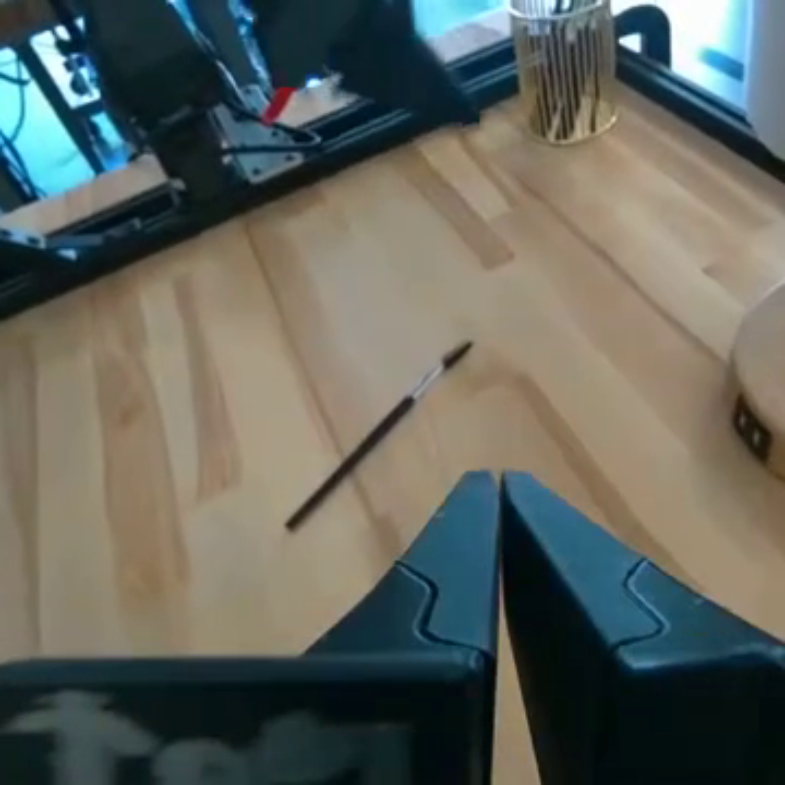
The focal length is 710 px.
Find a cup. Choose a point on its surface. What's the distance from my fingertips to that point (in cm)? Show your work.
Where the fingertips would meet: pixel (509, 506), depth ≈ 10.9 cm
Cup: pixel (561, 64), depth ≈ 53.7 cm
Forward = object depth − fingertip depth = 53.7 − 10.9 = 42.8 cm
Right of the fingertips ≈ 8.2 cm
Down from the fingertips ≈ -26.3 cm
Distance = √(forward² + right² + down²) = √(42.8² + 8.2² + (-26.3)²) = 50.9 cm
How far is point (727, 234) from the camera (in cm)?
46.6
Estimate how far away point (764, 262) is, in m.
0.442
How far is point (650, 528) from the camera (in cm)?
34.4
